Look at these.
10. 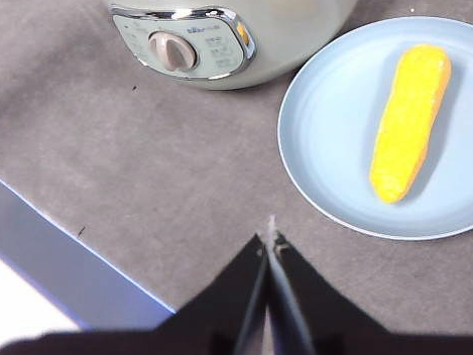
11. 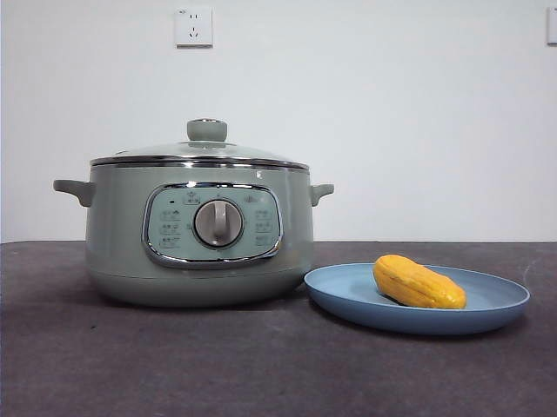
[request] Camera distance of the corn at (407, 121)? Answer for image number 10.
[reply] Roughly 13.2 inches
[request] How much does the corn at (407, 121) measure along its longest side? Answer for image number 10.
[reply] Roughly 5.1 inches
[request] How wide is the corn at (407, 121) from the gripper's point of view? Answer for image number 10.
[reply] Roughly 1.5 inches
